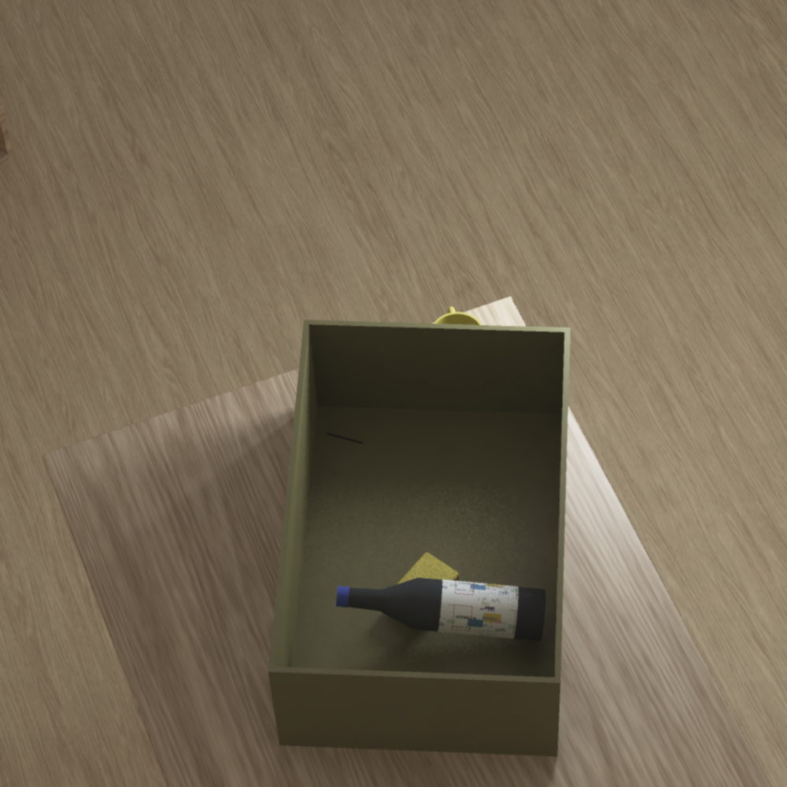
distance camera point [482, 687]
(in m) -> approximately 3.49 m
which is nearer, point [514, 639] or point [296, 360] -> point [514, 639]
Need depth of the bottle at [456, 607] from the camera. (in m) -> approximately 3.67 m
